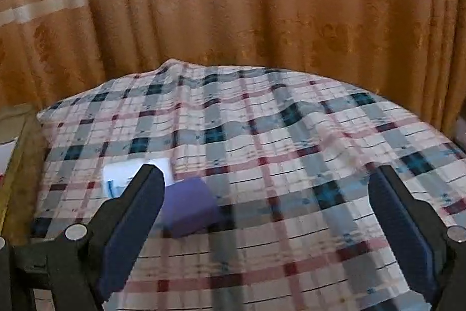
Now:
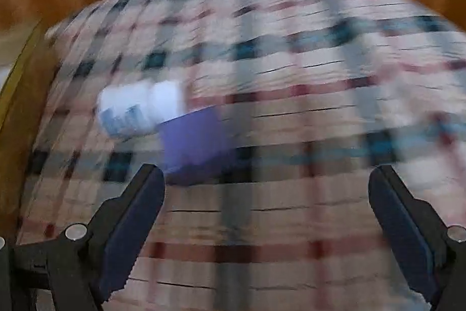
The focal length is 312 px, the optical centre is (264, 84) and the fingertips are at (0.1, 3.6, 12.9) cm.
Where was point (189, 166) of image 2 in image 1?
[181, 220]
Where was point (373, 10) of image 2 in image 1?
[316, 94]
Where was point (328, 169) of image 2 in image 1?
[291, 214]
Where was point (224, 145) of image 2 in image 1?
[208, 204]
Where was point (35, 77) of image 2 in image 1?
[32, 154]
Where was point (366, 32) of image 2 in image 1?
[310, 112]
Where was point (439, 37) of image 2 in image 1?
[370, 108]
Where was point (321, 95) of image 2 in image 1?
[279, 163]
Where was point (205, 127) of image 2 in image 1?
[192, 191]
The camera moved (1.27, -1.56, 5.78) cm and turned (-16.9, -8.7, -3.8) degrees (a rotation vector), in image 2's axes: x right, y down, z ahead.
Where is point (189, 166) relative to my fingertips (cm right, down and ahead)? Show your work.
Same point in image 1: (181, 220)
Lens distortion: too large to triangulate
Depth by eye ~ 15.7 cm
Right of the camera ~ -4.0 cm
Down from the camera ~ 4.3 cm
From the fingertips = (right, down, depth) - fingertips = (-4.0, 4.3, 15.7) - (0.1, 3.6, 12.9) = (-4.1, 0.7, 2.8) cm
Would closing now pinch that exact spot? no
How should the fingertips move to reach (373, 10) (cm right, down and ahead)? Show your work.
Same point in image 1: (316, 94)
Lens distortion: small
Corrected for the turn = (316, 94) rotated by (16.9, 8.7, 3.8) degrees = (372, 4)
Disparity in y = 4 - 10 = -6 px, too small to triangulate
Depth by eye ~ 25.6 cm
Right of the camera ~ 9.6 cm
Down from the camera ~ -6.5 cm
From the fingertips = (right, down, depth) - fingertips = (9.6, -6.5, 25.6) - (0.1, 3.6, 12.9) = (9.5, -10.1, 12.7) cm
Would closing now pinch that exact spot? no
